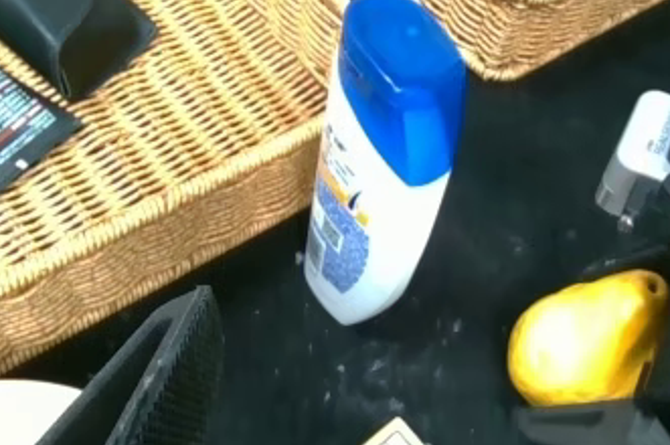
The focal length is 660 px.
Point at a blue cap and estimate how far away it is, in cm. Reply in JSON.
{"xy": [401, 59], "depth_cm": 19.6}
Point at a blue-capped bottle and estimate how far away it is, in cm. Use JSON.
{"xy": [395, 98], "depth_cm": 19.7}
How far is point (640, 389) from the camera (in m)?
0.25
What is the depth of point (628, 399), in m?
0.26
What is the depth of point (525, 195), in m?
0.40
